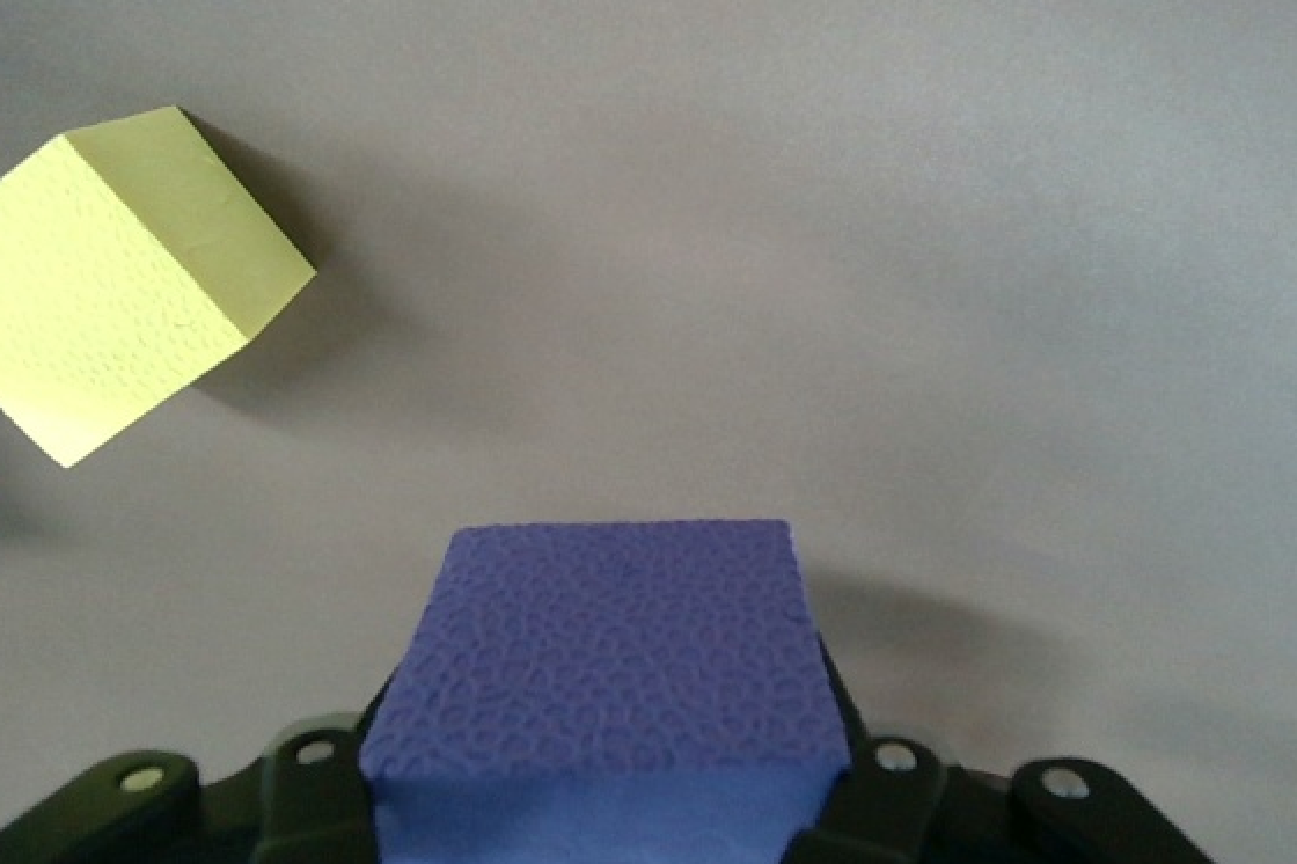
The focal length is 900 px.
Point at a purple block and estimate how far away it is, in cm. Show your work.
Pixel: (607, 728)
Opposite edges: (378, 714), (839, 714)
Apparent size = 839 − 378 = 461 px
Actual size ≈ 5.8 cm
Distance from the camera = focal length × actual size / apparent size = 900 × 5.8 / 461 = 11.3 cm
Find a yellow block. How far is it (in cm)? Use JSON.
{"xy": [112, 269], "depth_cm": 20.6}
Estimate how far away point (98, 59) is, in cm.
24.6
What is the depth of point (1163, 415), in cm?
32.0
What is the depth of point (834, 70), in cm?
26.5
